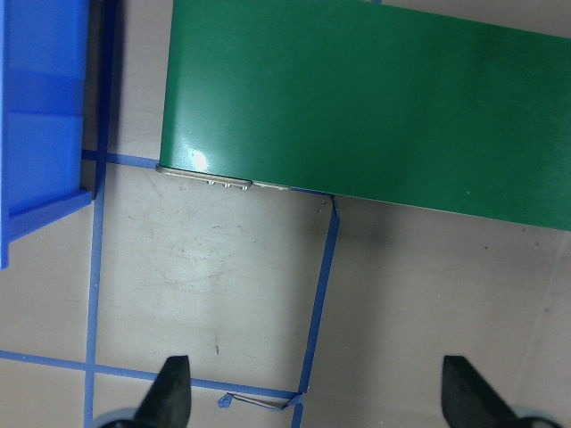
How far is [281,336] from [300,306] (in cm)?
4.2

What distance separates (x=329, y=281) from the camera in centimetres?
44.1

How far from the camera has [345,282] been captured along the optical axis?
1.447ft

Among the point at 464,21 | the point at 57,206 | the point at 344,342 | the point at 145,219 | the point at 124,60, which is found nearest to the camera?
the point at 464,21

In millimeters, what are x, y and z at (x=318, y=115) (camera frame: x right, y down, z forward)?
(23, -79, 331)

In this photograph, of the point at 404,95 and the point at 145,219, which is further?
the point at 145,219

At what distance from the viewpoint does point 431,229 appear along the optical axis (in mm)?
426

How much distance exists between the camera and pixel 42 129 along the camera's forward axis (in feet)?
1.081

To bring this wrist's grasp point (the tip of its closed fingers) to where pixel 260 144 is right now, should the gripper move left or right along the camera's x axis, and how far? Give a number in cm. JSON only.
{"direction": "left", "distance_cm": 3.6}

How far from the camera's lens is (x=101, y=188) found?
417 mm

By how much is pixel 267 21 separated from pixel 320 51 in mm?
46

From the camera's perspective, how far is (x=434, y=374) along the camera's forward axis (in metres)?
0.467

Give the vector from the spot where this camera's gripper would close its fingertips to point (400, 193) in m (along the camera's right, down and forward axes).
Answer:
(0.080, -0.075, 0.183)

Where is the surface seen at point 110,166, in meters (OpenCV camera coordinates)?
(-0.179, -0.047, 0.412)

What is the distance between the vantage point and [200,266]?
0.438 meters

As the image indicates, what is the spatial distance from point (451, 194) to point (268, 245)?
18.7 cm

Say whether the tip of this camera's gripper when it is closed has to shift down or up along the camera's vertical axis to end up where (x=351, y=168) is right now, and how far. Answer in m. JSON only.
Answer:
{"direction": "up", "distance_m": 0.096}

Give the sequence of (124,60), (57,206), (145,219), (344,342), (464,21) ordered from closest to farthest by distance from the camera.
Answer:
(464,21) → (57,206) → (124,60) → (145,219) → (344,342)

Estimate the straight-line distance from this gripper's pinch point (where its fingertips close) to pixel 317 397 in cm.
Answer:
35.0

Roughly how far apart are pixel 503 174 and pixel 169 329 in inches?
14.43

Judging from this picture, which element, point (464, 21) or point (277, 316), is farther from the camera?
point (277, 316)

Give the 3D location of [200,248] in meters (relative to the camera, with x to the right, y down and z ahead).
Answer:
(-0.093, 0.037, 0.433)

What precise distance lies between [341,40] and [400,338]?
0.316m

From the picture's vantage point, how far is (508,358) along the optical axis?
0.462 m

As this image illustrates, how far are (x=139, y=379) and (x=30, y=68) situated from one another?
34.2cm

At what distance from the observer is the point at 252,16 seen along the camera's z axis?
31.4cm

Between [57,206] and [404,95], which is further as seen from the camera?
[57,206]
